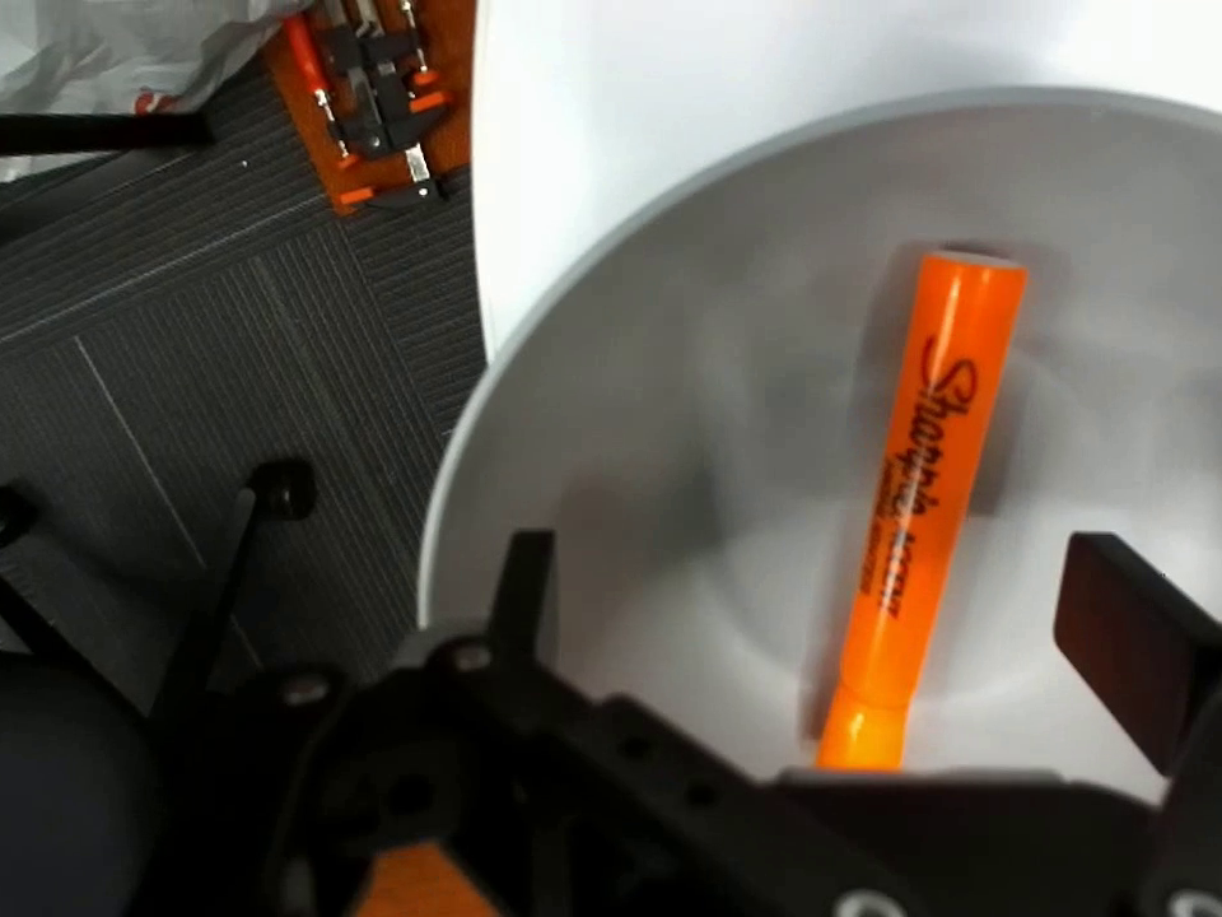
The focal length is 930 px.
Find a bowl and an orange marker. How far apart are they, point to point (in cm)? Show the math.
Bowl: pixel (623, 371), depth ≈ 17.3 cm
Orange marker: pixel (928, 484), depth ≈ 18.6 cm
Offset across the image ≈ 6.4 cm
Depth offset = 18.6 - 17.3 = 1.3 cm
Total distance = √(offset across the image² + depth offset²) = √(6.4² + 1.3²) = 6.5 cm
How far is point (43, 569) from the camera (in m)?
1.133
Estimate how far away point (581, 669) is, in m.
0.196
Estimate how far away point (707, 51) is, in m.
0.185
